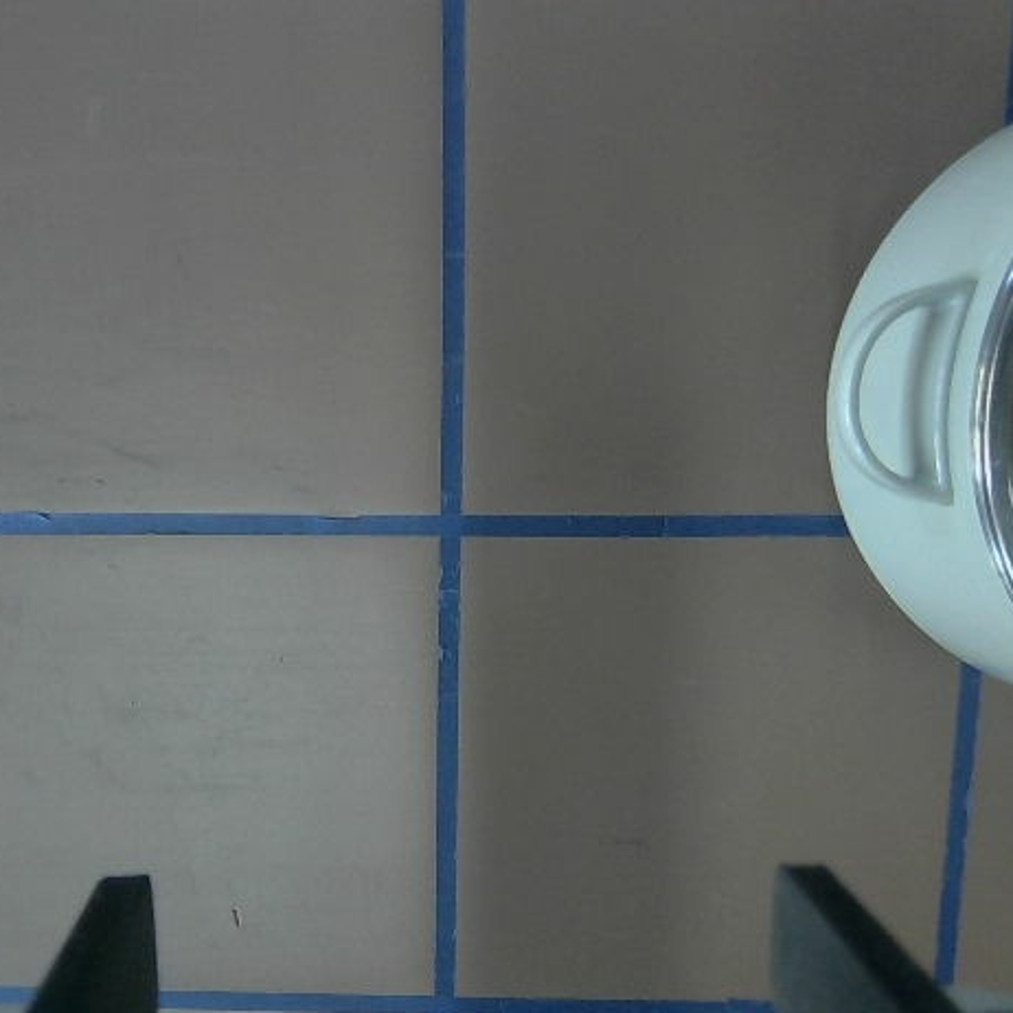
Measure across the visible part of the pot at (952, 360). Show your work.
True span ≈ 18.5 cm
Edges: (949, 167), (949, 650)
Span in the image = 650 - 167 = 483 px
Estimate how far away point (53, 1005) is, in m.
0.112
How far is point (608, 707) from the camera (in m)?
0.473
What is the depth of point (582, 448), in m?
0.458
